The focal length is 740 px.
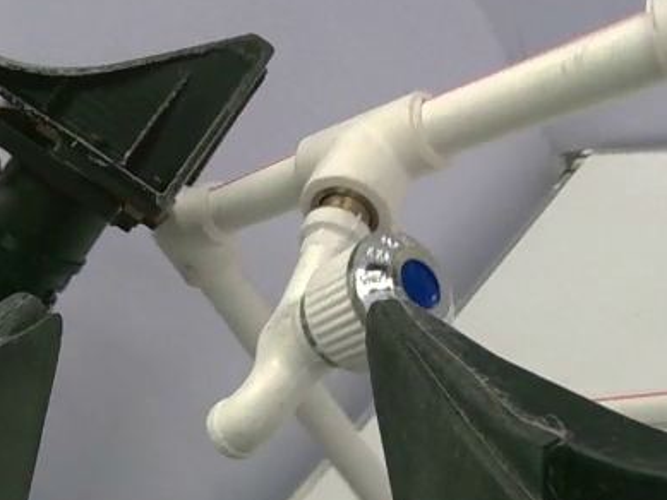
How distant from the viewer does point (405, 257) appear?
0.221 meters

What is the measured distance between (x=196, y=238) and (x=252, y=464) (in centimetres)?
49.4

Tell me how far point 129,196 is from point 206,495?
0.554 metres

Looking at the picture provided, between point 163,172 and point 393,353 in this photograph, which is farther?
point 163,172

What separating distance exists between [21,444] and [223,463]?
692 mm

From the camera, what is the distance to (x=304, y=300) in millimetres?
244

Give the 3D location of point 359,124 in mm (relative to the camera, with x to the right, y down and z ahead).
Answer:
(10, -53, 313)

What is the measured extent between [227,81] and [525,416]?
23.3 cm

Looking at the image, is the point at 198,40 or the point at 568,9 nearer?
the point at 198,40

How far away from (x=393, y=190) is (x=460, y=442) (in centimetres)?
21.0

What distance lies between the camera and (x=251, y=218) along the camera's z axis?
1.153 feet

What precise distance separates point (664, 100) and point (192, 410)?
623 millimetres

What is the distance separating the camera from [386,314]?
0.139 metres

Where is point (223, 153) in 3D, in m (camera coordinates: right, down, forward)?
(-0.114, -0.100, 0.750)

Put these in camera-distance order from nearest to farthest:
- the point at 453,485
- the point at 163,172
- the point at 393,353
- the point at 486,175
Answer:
the point at 453,485, the point at 393,353, the point at 163,172, the point at 486,175

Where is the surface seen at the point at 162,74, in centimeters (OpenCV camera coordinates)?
(-6.9, -7.1, 28.9)

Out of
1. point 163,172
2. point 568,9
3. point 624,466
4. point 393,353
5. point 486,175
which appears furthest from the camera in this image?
point 486,175

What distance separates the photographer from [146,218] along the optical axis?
313mm

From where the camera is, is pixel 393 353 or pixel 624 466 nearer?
pixel 624 466

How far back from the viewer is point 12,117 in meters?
0.293

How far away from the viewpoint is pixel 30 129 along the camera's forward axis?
0.962 feet

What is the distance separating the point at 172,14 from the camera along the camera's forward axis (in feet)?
2.300

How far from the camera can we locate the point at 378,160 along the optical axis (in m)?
0.304
